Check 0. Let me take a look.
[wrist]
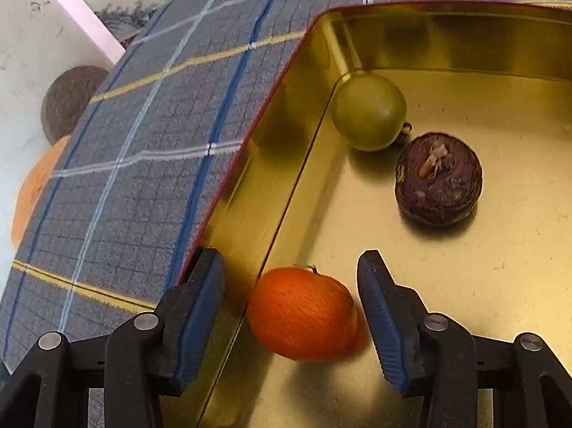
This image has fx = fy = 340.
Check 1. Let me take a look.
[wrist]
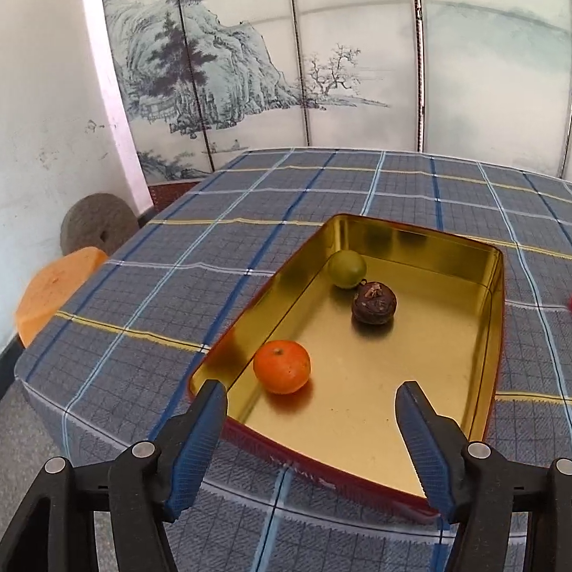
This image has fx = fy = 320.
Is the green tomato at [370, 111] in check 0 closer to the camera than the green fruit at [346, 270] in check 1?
Yes
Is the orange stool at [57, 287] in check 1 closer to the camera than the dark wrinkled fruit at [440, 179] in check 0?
No
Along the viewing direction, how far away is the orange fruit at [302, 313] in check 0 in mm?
109 mm
